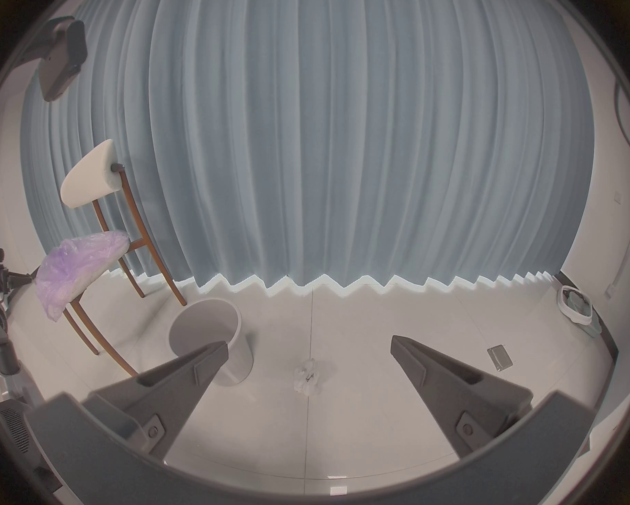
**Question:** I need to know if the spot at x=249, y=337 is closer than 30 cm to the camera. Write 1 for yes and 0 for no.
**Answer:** 0

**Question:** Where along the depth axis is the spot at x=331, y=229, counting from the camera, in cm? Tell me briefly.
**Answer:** 76.1 cm.

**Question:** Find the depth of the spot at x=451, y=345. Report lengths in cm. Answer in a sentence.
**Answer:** The depth is 55.6 cm.

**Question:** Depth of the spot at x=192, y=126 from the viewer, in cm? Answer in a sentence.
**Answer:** It's roughly 48.5 cm from the lens.

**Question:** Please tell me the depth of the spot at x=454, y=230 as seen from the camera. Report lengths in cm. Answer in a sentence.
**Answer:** It's 67.4 cm away.

